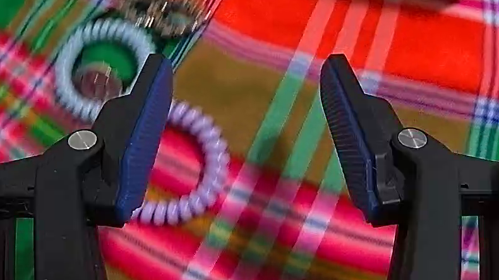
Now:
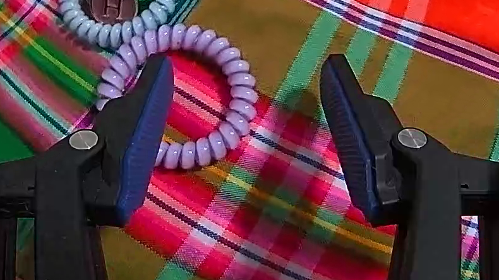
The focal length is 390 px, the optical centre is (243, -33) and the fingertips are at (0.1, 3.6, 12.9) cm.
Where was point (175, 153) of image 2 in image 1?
[162, 211]
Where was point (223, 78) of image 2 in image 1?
[198, 145]
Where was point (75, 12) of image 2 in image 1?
[70, 93]
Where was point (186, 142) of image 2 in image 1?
[171, 200]
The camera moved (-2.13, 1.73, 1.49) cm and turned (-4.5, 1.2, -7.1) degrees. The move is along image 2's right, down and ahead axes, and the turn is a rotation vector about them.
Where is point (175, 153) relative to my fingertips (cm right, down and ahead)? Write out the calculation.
In image 1: (162, 211)
Lens distortion: too large to triangulate
Depth ≈ 11.2 cm
Right of the camera ≈ -2.1 cm
Down from the camera ≈ 5.9 cm
From the fingertips = (right, down, depth) − fingertips = (-2.1, 5.9, 11.2) − (0.1, 3.6, 12.9) = (-2.2, 2.3, -1.7) cm
Between the fingers? maybe
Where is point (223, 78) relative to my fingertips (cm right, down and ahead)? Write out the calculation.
In image 1: (198, 145)
Lens distortion: too large to triangulate
Depth ≈ 13.4 cm
Right of the camera = (x − centre x) × depth ÷ focal length = (223 − 243) × 13.4 ÷ 390 = -0.7 cm
Down from the camera = (y − centre y) × depth ÷ focal length = (78 − (-33)) × 13.4 ÷ 390 = 3.8 cm
From the fingertips = (right, down, depth) − fingertips = (-0.7, 3.8, 13.4) − (0.1, 3.6, 12.9) = (-0.8, 0.2, 0.5) cm
Between the fingers? yes
